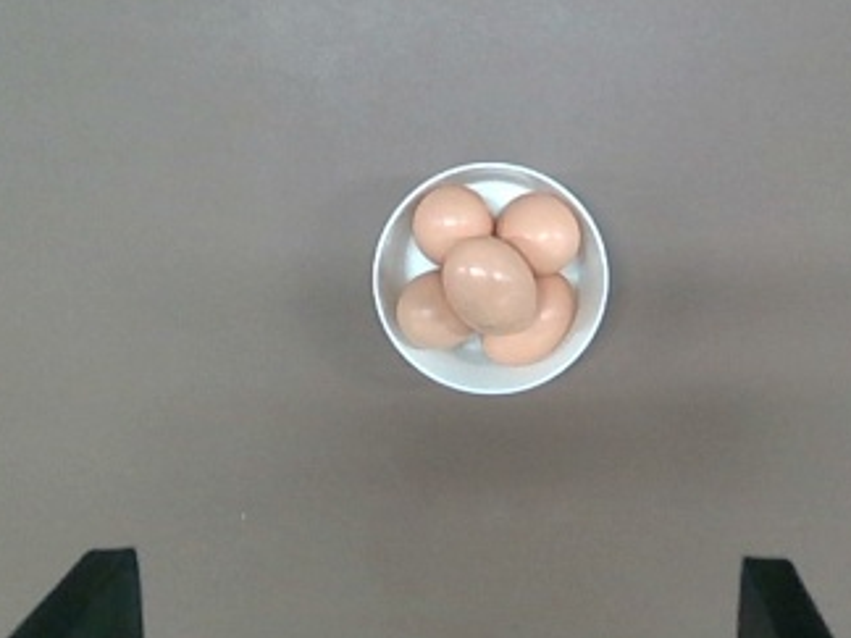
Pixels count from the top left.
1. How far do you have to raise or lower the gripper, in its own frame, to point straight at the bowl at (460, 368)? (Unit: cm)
Down 6.6 cm.
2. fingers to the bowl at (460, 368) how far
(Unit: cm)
37.0 cm.
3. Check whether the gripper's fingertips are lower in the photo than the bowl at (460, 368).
Yes.
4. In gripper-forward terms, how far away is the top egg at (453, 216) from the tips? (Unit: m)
0.352 m.
